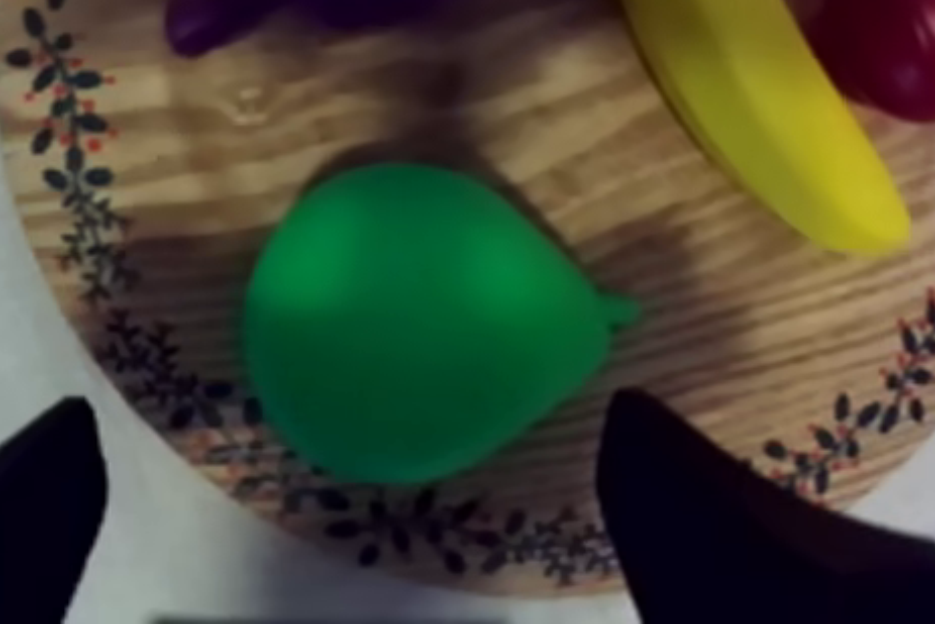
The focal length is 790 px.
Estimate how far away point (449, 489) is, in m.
0.188
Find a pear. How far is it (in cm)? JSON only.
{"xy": [408, 320], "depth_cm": 13.9}
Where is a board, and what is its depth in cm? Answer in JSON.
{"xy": [168, 128], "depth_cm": 18.2}
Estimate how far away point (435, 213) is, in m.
0.141
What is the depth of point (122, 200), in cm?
18.3
